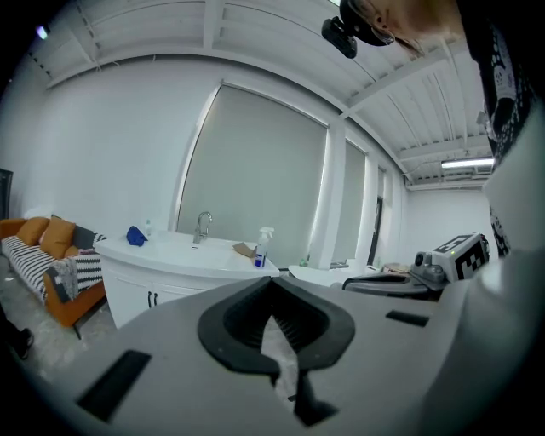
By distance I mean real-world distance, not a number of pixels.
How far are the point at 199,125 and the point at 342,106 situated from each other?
1833 mm

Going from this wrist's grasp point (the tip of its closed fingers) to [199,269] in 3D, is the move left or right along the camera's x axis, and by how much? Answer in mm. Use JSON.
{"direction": "left", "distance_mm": 335}

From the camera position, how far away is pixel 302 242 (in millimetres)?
1570

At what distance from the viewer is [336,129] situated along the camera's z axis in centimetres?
152.2

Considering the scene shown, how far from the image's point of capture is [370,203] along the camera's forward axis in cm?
193.1

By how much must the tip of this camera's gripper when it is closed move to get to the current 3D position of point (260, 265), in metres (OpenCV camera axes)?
(-0.066, 0.229, 0.603)

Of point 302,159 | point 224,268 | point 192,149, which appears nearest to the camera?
point 224,268

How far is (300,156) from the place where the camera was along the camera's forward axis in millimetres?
1491

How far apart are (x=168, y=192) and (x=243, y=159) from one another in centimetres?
77.2

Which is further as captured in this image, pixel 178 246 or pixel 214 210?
pixel 214 210

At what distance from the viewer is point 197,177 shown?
1.096 m

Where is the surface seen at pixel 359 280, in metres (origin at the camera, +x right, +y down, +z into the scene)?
(0.110, 0.080, 0.130)

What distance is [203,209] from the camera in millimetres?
1126

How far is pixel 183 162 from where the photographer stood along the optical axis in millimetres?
943

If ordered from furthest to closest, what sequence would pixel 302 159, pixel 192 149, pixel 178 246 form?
pixel 302 159
pixel 192 149
pixel 178 246

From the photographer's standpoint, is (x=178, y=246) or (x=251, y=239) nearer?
(x=178, y=246)

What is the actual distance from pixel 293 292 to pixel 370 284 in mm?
117

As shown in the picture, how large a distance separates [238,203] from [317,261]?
1.154m

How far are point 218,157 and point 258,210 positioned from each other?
2.198 feet

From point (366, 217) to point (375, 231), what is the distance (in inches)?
29.75

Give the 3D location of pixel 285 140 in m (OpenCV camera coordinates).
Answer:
(0.185, -0.916, 1.405)

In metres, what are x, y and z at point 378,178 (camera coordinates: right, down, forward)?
(2.365, -0.831, 2.264)

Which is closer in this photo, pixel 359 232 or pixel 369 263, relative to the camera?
pixel 359 232

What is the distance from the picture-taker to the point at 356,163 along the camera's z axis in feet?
6.255

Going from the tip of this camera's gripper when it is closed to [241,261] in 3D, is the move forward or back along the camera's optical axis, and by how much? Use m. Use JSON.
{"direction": "forward", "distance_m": 0.666}

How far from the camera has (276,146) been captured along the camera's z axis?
136.5cm

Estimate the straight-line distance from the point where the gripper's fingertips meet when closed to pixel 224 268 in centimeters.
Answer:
55.7
